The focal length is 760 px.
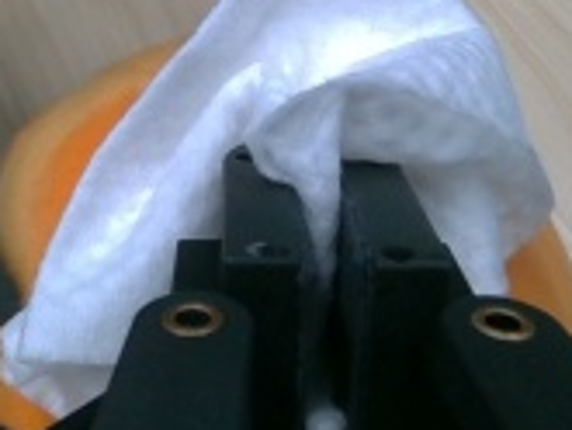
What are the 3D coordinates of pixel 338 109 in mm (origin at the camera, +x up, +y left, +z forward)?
(12, -6, 87)

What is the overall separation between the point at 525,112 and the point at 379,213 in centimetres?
21.1

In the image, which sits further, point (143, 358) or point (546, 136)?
point (546, 136)

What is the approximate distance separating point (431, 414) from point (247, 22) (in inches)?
2.03

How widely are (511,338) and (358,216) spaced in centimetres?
2.1

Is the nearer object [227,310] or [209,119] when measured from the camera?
[227,310]

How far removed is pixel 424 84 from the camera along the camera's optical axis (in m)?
0.088

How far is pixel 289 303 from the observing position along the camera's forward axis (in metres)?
0.075

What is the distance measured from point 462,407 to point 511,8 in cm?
27.0

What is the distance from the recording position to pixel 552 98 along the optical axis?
0.923ft

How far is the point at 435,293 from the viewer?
7.5 cm

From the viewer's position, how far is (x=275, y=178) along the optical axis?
89 mm

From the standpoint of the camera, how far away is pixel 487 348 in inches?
2.65

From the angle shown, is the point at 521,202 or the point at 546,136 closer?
the point at 521,202

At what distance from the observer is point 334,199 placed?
0.295ft

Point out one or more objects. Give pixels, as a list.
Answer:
- ball [53,182]
- wipe [344,57]

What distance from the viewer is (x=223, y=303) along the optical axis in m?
0.070

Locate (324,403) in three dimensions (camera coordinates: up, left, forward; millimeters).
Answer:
(-20, -4, 84)
